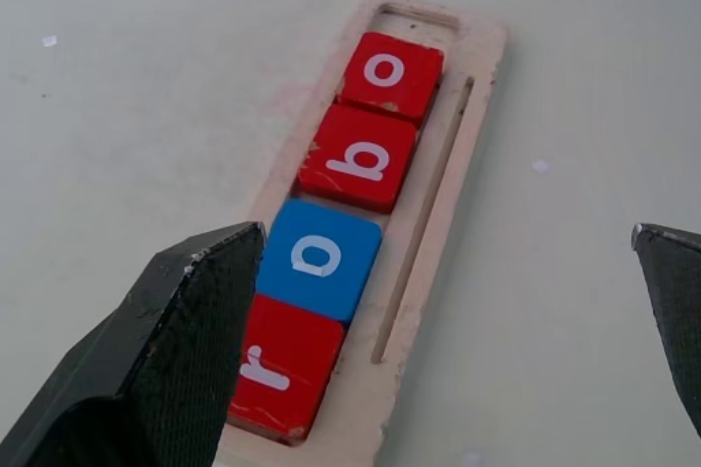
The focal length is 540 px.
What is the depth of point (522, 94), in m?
0.202
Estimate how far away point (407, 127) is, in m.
0.181
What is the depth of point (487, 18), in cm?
21.7
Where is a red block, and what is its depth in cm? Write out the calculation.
Position in the image: (354, 165)
Opposite edges: (312, 144), (406, 171)
Size in pixels = √((406 − 312)² + (171 − 144)²) = 98 px
Real size ≈ 3.2 cm
Distance from the camera = focal length × real size ÷ size in pixels = 540 × 3.2 ÷ 98 = 17.6 cm
